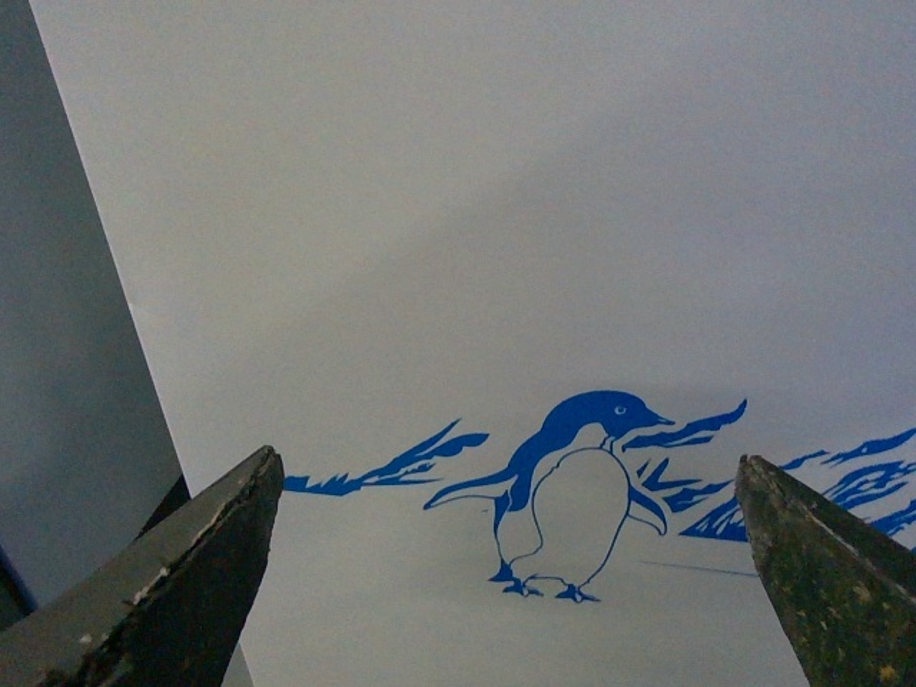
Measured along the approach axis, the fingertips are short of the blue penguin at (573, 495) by 10 cm.
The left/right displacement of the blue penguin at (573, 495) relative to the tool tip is 4 cm right.
